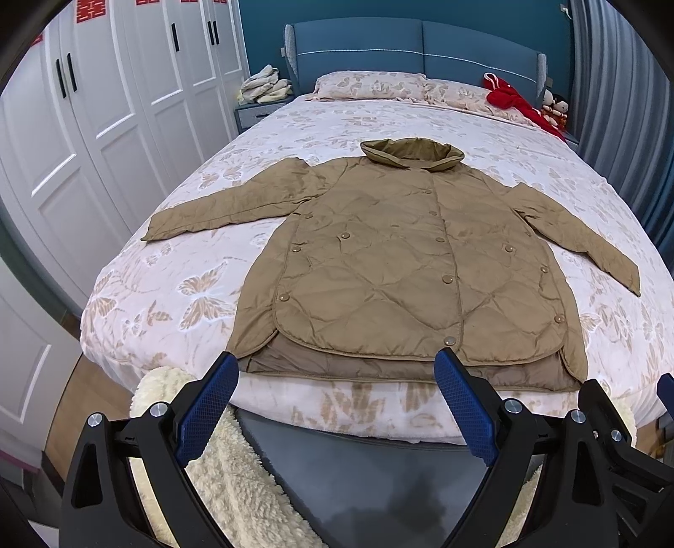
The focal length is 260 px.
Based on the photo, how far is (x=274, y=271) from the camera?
367mm

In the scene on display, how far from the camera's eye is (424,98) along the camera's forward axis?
1.155 metres

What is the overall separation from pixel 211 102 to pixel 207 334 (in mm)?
1796

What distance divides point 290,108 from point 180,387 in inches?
55.72

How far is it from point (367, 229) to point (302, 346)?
0.711 ft

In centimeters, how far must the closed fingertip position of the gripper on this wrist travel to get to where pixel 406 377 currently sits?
15.7

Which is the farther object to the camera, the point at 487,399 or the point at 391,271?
the point at 391,271

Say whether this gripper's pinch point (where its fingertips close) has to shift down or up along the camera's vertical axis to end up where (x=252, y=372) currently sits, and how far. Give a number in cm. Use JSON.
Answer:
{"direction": "down", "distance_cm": 6.9}

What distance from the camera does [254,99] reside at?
1.542 m

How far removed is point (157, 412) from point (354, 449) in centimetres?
25.9

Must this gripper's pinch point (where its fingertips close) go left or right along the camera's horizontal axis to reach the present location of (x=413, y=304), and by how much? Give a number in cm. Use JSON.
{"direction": "right", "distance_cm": 8.7}

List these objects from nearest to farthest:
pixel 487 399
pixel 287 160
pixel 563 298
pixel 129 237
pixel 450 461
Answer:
pixel 487 399 < pixel 450 461 < pixel 563 298 < pixel 287 160 < pixel 129 237

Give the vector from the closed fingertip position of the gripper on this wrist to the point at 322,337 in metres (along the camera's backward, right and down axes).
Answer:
(-0.151, -0.017, 0.024)

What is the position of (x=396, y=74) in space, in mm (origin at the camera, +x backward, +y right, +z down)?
(-1181, 350, -1265)

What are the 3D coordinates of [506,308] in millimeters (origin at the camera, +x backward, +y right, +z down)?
(-285, 215, 32)

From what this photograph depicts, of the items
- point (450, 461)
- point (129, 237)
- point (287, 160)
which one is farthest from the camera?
point (129, 237)

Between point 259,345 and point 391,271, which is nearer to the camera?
point 259,345

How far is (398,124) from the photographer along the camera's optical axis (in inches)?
34.76

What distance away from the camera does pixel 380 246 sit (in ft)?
1.225

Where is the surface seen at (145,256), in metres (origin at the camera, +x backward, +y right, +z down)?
(-0.449, -0.417, -0.057)

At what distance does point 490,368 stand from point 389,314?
0.451 feet

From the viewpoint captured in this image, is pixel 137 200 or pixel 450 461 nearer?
pixel 450 461

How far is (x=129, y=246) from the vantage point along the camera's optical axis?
48.1cm

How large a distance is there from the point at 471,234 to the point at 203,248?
1.570 ft

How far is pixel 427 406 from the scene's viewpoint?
262 millimetres

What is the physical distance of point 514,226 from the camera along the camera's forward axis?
0.403 meters

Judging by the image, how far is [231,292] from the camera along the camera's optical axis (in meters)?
0.375
